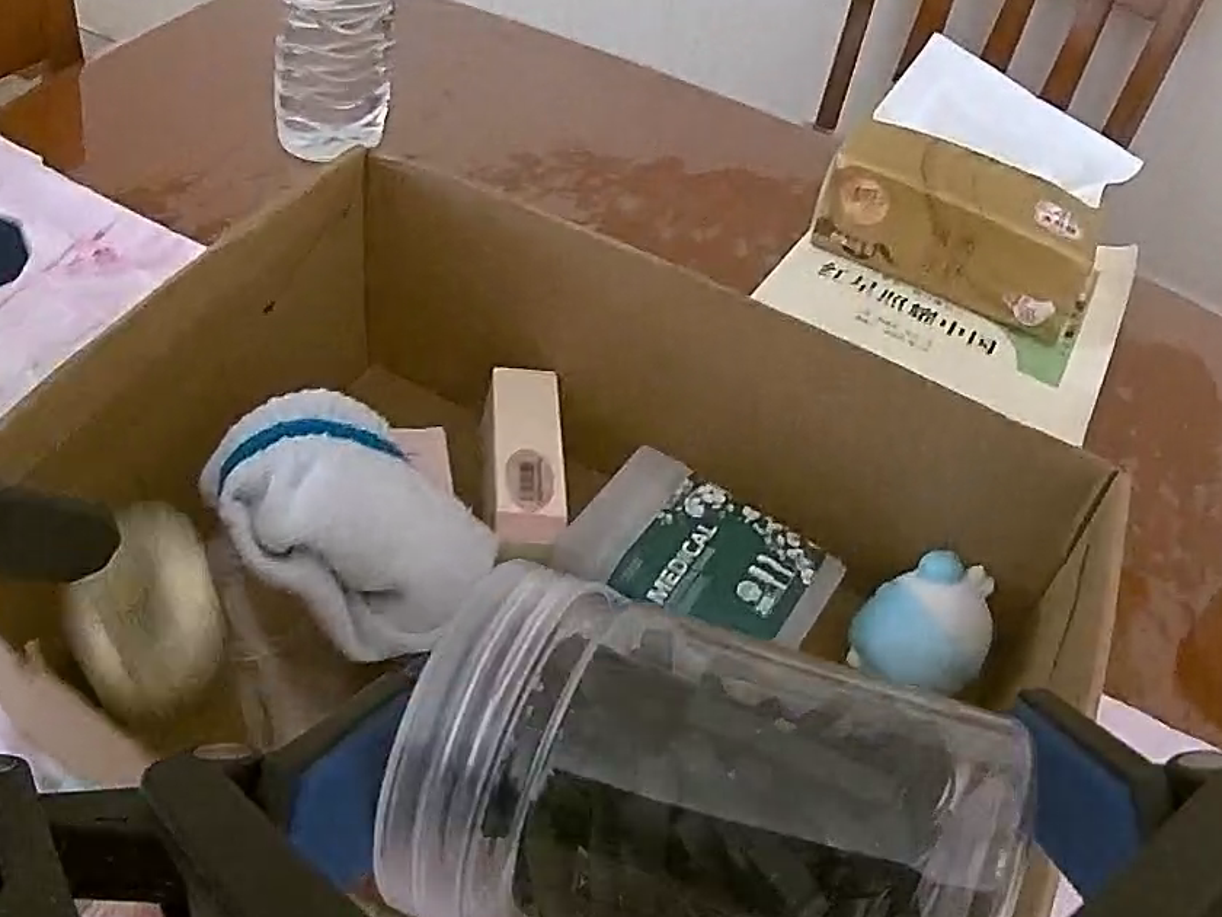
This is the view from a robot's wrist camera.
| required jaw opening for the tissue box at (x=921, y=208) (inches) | 2.8 |
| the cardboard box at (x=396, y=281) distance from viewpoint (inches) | 15.8 |
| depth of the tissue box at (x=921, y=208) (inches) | 19.3 |
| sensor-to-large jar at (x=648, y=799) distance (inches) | 4.3 |
